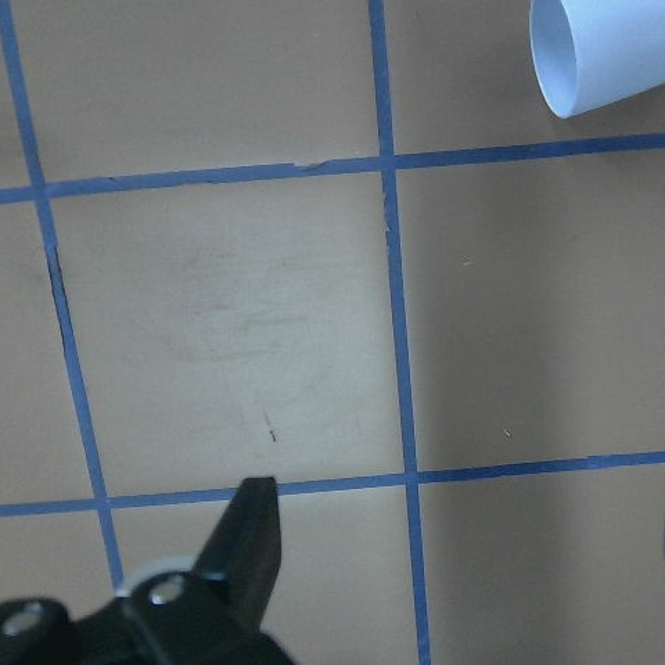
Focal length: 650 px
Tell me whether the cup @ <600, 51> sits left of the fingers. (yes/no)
no

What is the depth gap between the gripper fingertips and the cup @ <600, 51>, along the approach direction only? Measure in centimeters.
around 23.7 cm

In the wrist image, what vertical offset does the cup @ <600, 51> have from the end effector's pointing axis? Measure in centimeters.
up: 14.8 cm

